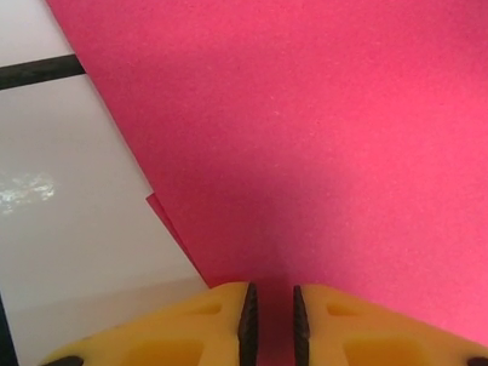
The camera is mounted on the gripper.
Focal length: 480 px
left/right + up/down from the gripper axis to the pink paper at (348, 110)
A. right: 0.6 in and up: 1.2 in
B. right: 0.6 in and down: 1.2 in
A
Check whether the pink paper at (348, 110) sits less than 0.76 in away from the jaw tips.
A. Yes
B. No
B
